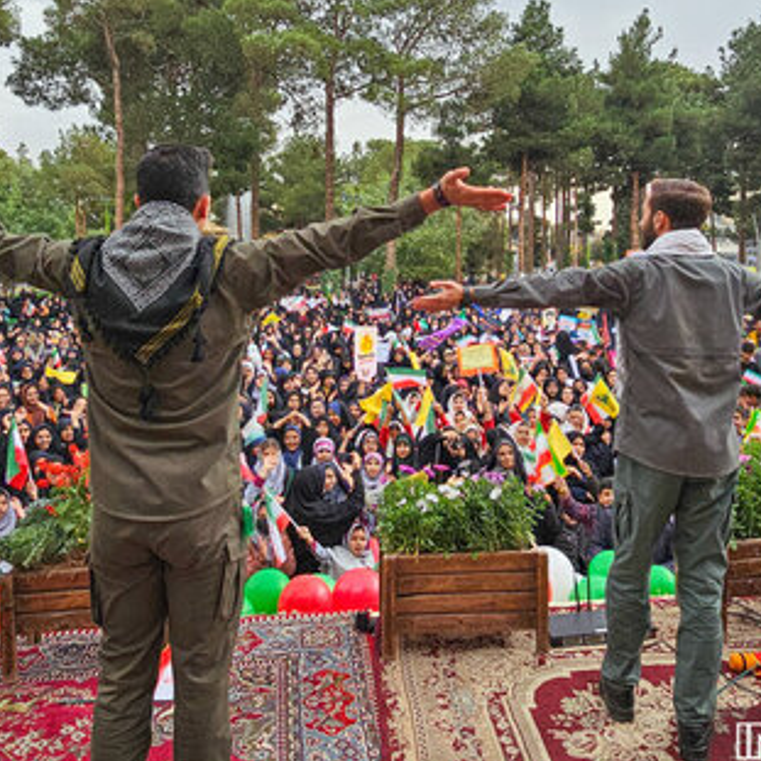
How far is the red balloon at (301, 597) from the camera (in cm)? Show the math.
Edge pixels: (280, 594), (332, 594)
Actual size ≈ 30.6 cm
Size in pixels = 332 - 280 = 52 px
Focal length ≈ 800 px
Distance = focal length * actual size / size in pixels = 800 * 30.6 / 52 = 470.8 cm
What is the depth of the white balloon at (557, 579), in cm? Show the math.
Edge pixels: (547, 545), (562, 606)
Actual size ≈ 38.4 cm
Size in pixels = sqrt((562 - 547)^2 + (606 - 545)^2) = 63 px
Distance = focal length * actual size / size in pixels = 800 * 38.4 / 63 = 487.6 cm
